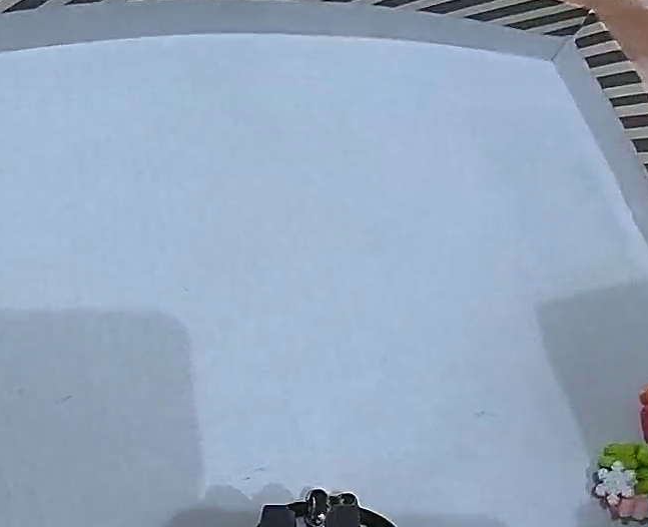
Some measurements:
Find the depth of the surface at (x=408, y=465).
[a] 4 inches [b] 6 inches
b
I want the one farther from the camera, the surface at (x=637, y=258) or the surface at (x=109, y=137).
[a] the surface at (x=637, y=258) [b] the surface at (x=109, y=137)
a
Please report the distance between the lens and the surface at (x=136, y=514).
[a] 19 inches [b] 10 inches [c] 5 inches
c
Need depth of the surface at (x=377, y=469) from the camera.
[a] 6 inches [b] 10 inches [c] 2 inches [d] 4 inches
a
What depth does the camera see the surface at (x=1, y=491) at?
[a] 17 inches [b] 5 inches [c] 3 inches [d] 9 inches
b
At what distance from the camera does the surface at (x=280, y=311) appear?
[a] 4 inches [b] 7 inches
b
